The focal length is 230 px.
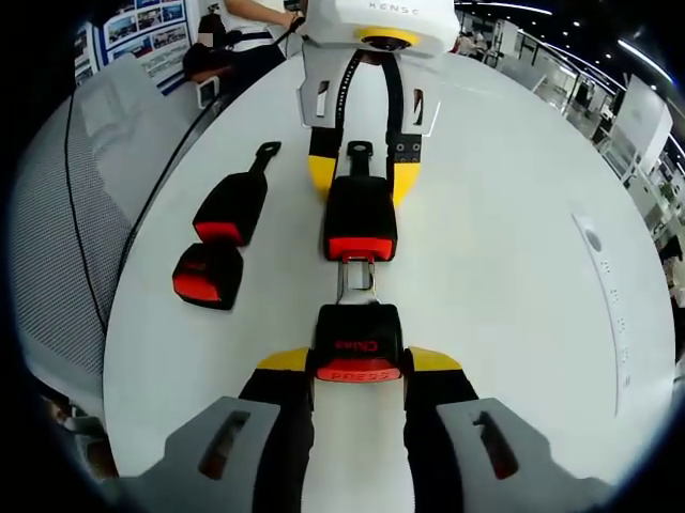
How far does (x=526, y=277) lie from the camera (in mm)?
152

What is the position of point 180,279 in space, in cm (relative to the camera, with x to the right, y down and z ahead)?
(-11.7, 1.7, 12.4)

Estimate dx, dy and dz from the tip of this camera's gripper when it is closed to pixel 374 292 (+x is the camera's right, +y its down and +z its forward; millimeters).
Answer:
(11, -39, 16)

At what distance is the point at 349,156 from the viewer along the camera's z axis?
22.2cm

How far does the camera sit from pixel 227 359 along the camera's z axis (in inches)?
4.83

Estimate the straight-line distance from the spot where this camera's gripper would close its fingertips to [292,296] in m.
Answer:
0.059

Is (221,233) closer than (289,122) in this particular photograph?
Yes

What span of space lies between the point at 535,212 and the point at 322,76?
0.253 meters

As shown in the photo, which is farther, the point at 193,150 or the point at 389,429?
the point at 193,150

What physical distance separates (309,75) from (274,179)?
12.0 centimetres

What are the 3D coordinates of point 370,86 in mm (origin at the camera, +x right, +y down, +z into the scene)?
(42, -357, 380)

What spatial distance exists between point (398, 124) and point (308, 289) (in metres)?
0.133

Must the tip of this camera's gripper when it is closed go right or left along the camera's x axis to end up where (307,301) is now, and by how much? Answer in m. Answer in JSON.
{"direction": "left", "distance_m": 0.032}

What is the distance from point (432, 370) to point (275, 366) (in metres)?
0.066

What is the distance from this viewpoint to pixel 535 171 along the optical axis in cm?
23.9

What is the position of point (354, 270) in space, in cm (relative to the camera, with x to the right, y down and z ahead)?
(0.3, 1.0, 14.7)

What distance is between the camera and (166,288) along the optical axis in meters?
0.148

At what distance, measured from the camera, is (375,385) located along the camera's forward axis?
0.386ft

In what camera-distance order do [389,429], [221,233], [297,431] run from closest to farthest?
[297,431] < [389,429] < [221,233]

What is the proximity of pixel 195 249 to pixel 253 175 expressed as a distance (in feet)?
0.275

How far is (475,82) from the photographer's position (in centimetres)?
48.3

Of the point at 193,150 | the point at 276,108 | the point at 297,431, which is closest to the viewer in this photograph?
the point at 297,431

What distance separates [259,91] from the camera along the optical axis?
403mm

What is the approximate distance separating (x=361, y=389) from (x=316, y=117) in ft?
0.580

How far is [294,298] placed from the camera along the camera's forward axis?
147 millimetres

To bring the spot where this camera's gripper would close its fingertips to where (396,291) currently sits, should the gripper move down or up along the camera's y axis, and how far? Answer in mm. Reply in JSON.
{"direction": "up", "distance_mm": 38}

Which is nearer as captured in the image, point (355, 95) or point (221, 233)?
point (221, 233)
